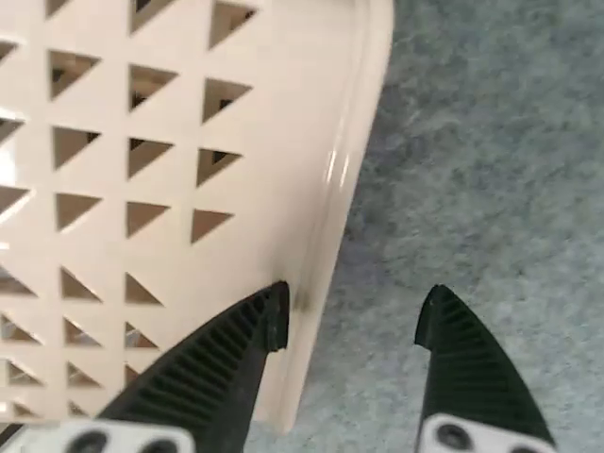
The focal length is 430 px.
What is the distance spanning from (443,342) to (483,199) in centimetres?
10.5

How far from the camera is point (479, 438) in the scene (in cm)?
7.3

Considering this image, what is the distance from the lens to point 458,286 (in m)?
0.207

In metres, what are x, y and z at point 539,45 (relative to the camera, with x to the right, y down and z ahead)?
(0.091, -0.067, 0.162)

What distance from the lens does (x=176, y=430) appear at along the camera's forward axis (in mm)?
77

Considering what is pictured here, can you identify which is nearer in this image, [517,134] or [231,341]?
[231,341]

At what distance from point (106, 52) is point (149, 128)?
0.022m

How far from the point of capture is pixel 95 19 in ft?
0.371

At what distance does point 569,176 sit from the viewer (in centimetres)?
18.2

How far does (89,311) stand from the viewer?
152mm

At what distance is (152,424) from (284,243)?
0.252ft

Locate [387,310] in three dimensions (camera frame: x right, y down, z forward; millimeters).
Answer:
(44, 44, 213)

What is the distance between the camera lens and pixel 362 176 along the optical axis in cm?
18.5

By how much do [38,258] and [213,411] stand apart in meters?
0.092

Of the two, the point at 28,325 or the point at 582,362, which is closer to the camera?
the point at 28,325

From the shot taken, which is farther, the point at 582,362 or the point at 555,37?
the point at 582,362

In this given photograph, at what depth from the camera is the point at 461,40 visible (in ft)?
0.533

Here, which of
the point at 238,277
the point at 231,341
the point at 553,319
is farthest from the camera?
the point at 553,319

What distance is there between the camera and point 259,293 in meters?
0.128

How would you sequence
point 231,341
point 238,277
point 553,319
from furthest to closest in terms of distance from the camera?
point 553,319 → point 238,277 → point 231,341

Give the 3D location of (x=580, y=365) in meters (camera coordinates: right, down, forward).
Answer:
(0.148, 0.075, 0.225)

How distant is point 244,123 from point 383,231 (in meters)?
0.096

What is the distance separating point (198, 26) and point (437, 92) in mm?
99
